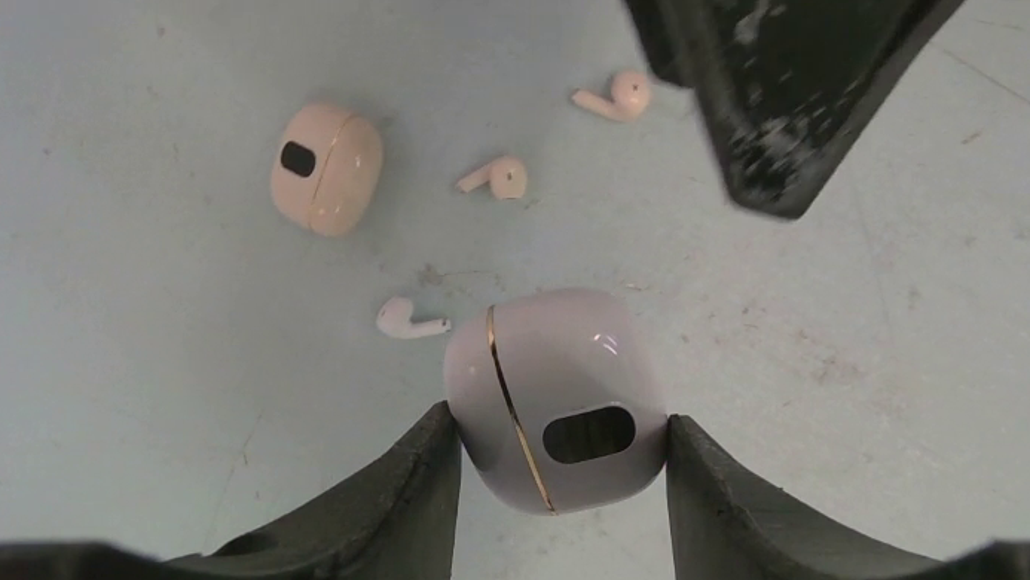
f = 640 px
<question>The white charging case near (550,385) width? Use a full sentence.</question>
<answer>From the image, the width of the white charging case near (550,385) is estimated at 41 mm.</answer>
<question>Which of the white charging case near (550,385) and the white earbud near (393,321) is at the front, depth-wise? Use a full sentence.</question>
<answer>When the white charging case near (550,385) and the white earbud near (393,321) are compared by distance to the camera, the closer is the white charging case.</answer>
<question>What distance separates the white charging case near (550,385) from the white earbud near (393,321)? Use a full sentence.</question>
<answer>The 3D distance between the white charging case near (550,385) and the white earbud near (393,321) comes to 173 mm.</answer>
